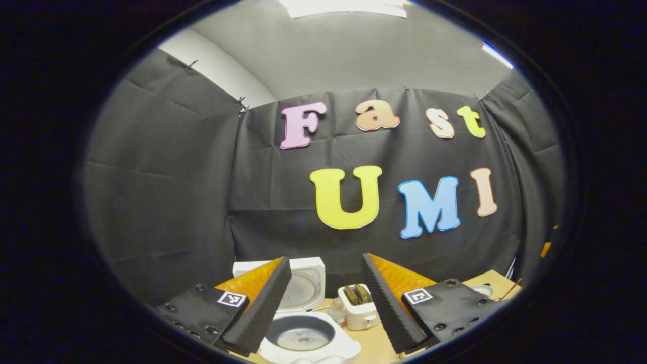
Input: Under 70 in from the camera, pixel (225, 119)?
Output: Yes
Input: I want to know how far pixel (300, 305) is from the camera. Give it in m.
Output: About 0.386 m from the camera.
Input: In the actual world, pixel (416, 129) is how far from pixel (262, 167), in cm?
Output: Roughly 94.2 cm.
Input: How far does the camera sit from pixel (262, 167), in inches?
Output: The depth is 35.1 in.
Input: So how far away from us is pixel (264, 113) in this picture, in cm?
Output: 99.8 cm from the camera.
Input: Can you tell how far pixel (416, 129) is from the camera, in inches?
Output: Roughly 30.3 in from the viewpoint.
